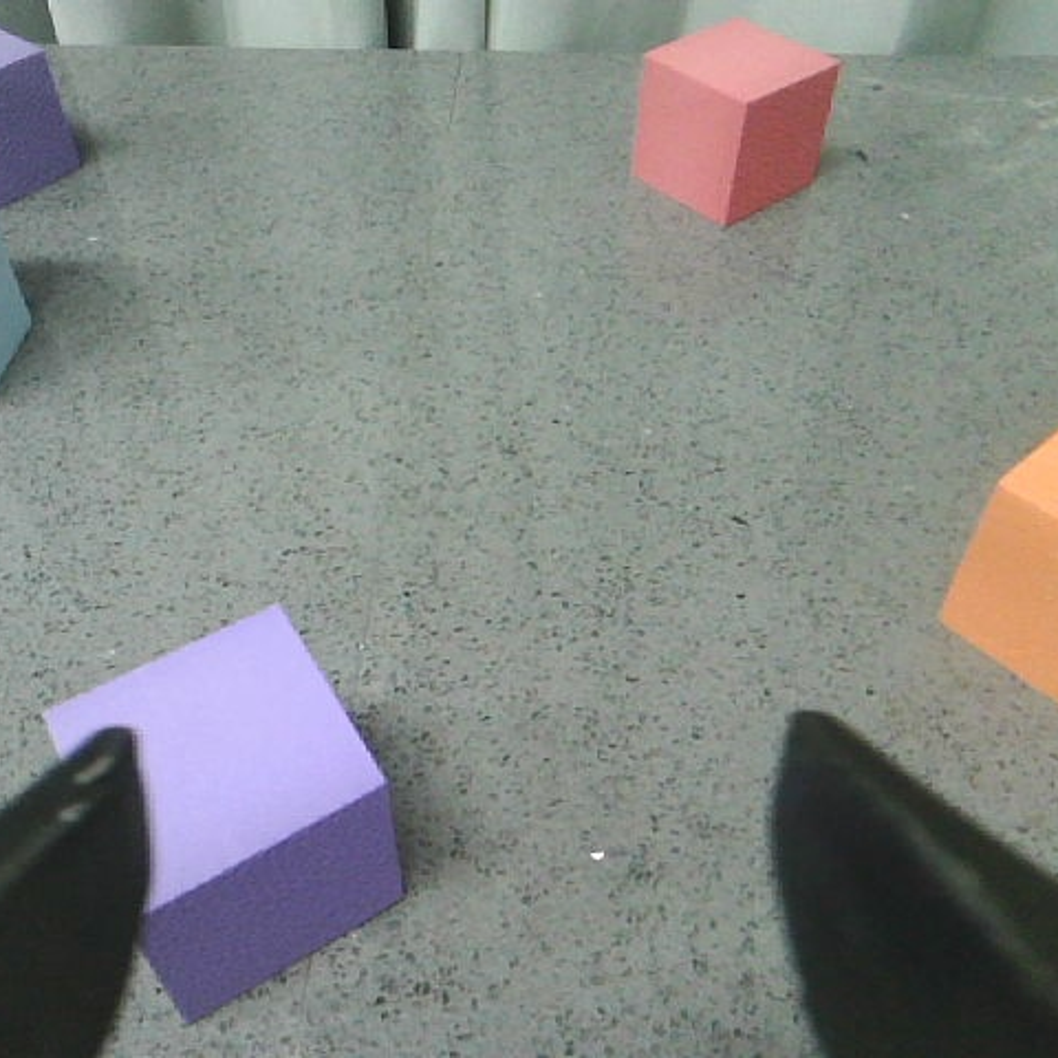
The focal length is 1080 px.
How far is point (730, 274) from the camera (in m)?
0.47
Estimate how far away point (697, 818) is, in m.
0.30
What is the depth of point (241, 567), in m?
0.36
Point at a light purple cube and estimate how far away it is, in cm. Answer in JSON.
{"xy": [263, 783], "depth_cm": 24.4}
